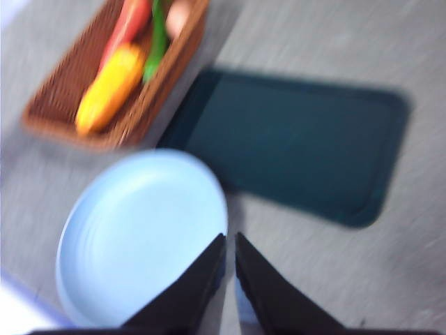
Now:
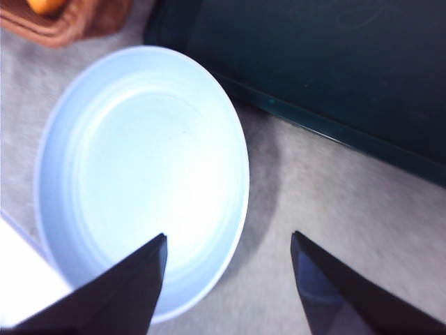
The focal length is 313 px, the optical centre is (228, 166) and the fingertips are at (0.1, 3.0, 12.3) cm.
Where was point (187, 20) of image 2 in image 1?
[188, 135]
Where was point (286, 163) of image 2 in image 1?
[248, 219]
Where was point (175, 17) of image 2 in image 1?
[179, 134]
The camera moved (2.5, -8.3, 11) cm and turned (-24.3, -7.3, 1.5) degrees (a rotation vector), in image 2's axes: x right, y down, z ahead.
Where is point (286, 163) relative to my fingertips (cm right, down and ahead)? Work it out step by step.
Match in image 1: (248, 219)
Lens distortion: small
Corrected for the turn = (248, 219) rotated by (24.3, 7.3, -1.5) degrees = (290, 82)
Disparity in y = 82 - 163 = -81 px
Pixels from centre = 82 - 166 = -84 px
Depth = (focal length * move down - pixels from centre * move ahead) / disparity = (313 * (-8.3) - (-84) * 11) / (-81) = (-2597.9 - (-924)) / (-81) = -1673.9 / (-81) = 20.7 cm
Right of the camera = (x - centre x) * depth / focal length = (286 - 228) * 20.7 / 313 = 3.8 cm
Down from the camera = (y - centre y) * depth / focal length = (163 - 166) * 20.7 / 313 = -0.2 cm
Offset = (right, down, depth) - fingertips = (3.8, -0.2, 20.7) - (0.1, 3.0, 12.3) = (3.7, -3.2, 8.4) cm
Is that point where the fingertips would close? no
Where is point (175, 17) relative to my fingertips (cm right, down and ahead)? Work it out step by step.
Match in image 1: (179, 134)
Lens distortion: small
Corrected for the turn = (179, 134) rotated by (24.3, 7.3, -1.5) degrees = (213, -13)
Disparity in x = 213 - 175 = 38 px
Pixels from centre = 213 - 228 = -15 px
Depth = (focal length * move right - pixels from centre * move ahead) / disparity = (313 * 2.5 - (-15) * 11) / 38 = (782.5 - (-165)) / 38 = 947.5 / 38 = 24.9 cm
Right of the camera ≈ -4.2 cm
Down from the camera ≈ -11.7 cm
Offset = (right, down, depth) - fingertips = (-4.2, -11.7, 24.9) - (0.1, 3.0, 12.3) = (-4.3, -14.7, 12.6) cm
Is that point where the fingertips would close? no
